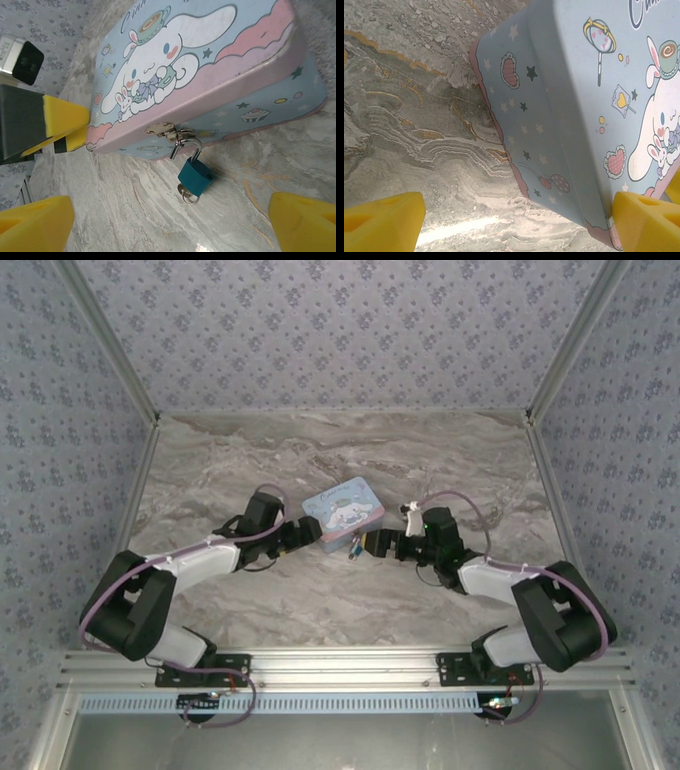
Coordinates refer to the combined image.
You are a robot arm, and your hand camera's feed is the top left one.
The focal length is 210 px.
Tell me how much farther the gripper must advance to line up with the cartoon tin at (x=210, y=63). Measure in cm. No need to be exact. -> Approx. 3 cm.
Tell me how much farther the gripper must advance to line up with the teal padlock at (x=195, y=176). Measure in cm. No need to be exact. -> Approx. 5 cm.
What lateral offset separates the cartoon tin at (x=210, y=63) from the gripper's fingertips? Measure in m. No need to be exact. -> Approximately 0.02 m right.
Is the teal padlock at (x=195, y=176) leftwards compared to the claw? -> No
